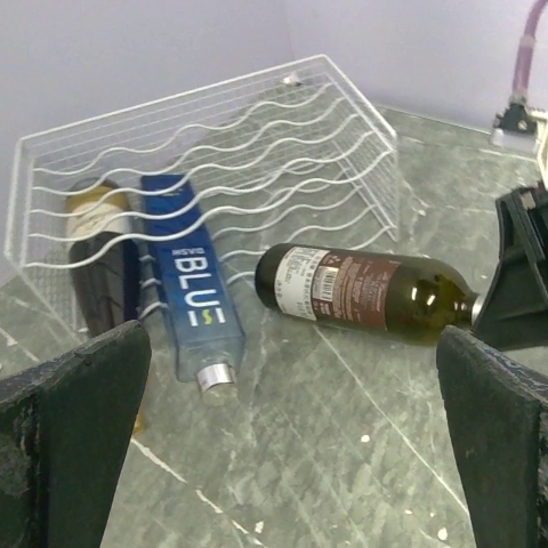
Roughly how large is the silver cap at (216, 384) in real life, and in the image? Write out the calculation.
Real size ~ 3.0 cm
Edge pixels: (199, 389), (235, 380)
Apparent size = sqrt((235 - 199)**2 + (389 - 380)**2) = 37 px
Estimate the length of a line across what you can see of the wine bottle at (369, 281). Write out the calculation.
Real size ~ 6.6 cm
Edge pixels: (363, 330), (373, 252)
Apparent size = sqrt((373 - 363)**2 + (330 - 252)**2) = 79 px
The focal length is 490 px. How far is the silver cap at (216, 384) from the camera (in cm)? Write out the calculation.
Depth = focal length * real size / apparent size = 490 * 3.0 / 37 = 39.7 cm
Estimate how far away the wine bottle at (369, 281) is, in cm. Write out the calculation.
Depth = focal length * real size / apparent size = 490 * 6.6 / 79 = 40.9 cm
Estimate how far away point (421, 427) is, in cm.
42.8
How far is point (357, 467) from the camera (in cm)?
41.1
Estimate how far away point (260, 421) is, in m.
0.449
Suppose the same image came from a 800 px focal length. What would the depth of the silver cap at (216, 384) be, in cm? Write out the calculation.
Depth = focal length * real size / apparent size = 800 * 3.0 / 37 = 64.9 cm
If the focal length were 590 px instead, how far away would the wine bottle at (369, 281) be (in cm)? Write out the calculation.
Depth = focal length * real size / apparent size = 590 * 6.6 / 79 = 49.3 cm
